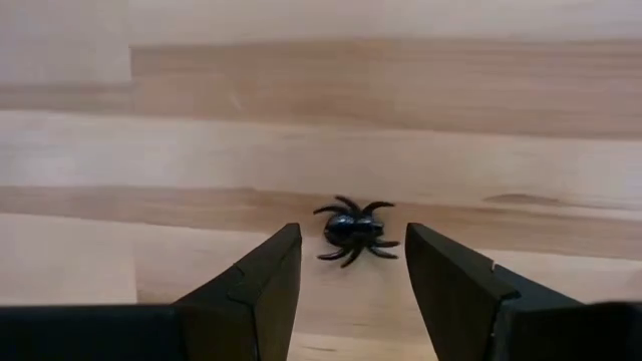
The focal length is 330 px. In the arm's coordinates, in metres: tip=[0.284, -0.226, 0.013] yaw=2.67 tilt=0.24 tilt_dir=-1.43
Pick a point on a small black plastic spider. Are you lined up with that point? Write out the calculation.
Small black plastic spider: at (353, 231)
Spot straight below the gripper: (360, 220)
Error right in the image ≈ -0.003 m
Error up in the image ≈ -0.004 m
Image right, in the arm's axes = (cos(yaw), sin(yaw)) = (cos(2.67), sin(2.67)) = (-0.891, 0.454)
Image up, in the arm's axes = (-sin(yaw), cos(yaw)) = (-0.454, -0.891)
Move = error right × image right + error up × image up = -0.003 × (-0.891, 0.454) + (-0.004) × (-0.454, -0.891) = (0.004, 0.002) m
Target = tip + move = (0.284, -0.226) + (0.004, 0.002) = (0.288, -0.224) m
Distance to move = √(0.004² + 0.002²) = 0.004 m
Lined up (within 0.02 m)? 0.004 < 0.02, so yes
